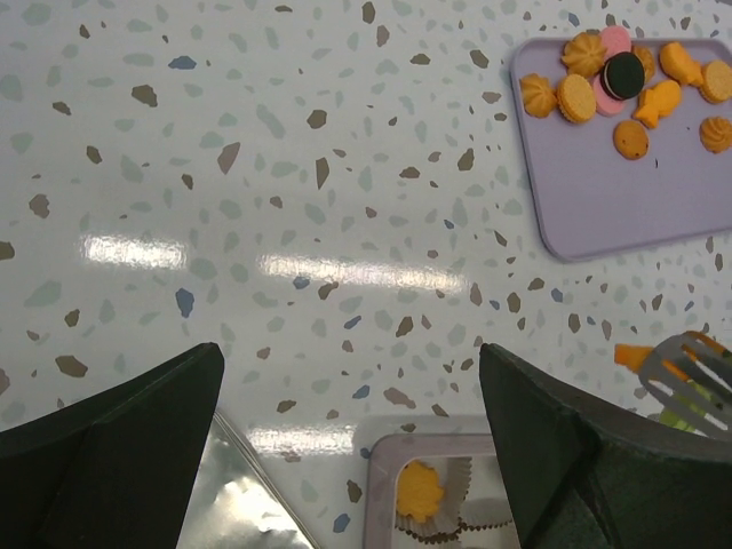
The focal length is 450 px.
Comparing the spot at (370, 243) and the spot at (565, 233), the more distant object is the spot at (565, 233).
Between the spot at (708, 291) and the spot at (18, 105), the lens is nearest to the spot at (18, 105).
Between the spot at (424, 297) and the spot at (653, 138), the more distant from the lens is the spot at (653, 138).
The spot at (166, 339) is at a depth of 12.8 inches.
